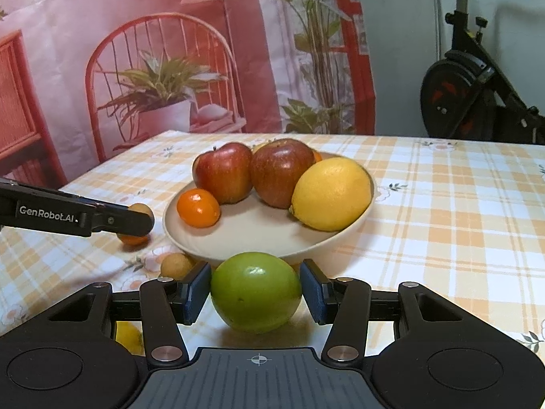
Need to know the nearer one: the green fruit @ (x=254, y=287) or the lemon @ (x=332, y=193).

green fruit

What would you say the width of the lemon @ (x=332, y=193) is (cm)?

6.3

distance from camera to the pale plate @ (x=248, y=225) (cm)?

27.2

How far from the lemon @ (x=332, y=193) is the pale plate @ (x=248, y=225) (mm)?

92

